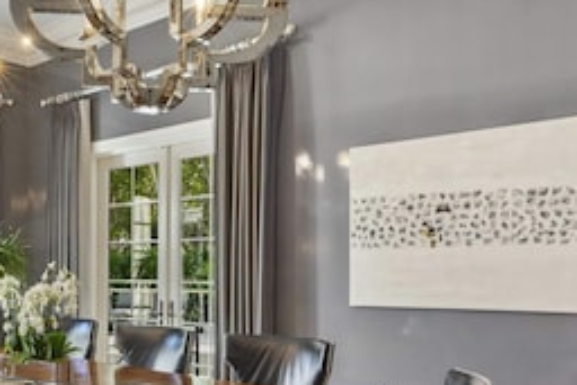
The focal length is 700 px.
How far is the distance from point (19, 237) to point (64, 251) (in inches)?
21.8

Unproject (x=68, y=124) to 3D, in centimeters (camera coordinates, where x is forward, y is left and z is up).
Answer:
(583, 187, 57)

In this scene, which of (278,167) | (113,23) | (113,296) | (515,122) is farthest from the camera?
(113,296)

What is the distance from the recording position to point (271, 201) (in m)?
4.54

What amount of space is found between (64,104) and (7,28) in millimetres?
827

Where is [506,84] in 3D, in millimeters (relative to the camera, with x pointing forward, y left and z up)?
(3967, -1078, 529)

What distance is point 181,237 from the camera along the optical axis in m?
5.29

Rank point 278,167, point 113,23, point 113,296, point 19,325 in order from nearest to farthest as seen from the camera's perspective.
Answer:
point 113,23 < point 19,325 < point 278,167 < point 113,296

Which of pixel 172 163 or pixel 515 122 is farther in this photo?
pixel 172 163

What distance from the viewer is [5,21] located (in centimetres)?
580

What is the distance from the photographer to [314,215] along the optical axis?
448 centimetres

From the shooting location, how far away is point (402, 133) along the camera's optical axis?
4.23 m

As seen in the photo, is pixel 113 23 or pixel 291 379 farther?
pixel 291 379

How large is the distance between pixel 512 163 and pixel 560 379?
3.63 ft

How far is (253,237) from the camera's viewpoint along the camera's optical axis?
4.50 m

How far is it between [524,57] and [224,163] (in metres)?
1.83

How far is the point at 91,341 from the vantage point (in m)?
3.84

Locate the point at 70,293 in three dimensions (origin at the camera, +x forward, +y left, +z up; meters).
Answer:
(2.88, 0.94, -0.43)

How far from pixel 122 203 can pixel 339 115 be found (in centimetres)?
218

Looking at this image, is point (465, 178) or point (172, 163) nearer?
point (465, 178)

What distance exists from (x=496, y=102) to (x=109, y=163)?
3.20 m

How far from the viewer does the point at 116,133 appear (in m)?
5.68

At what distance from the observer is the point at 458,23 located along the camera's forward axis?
4134 mm
